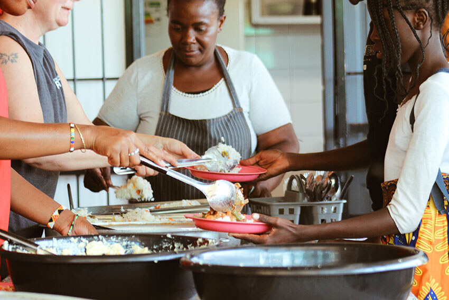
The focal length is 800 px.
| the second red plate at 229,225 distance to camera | 6.1 feet |
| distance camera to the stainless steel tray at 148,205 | 8.5 feet |
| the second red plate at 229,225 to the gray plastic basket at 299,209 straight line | 1.5 feet |
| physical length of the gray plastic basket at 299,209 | 0.9 feet |
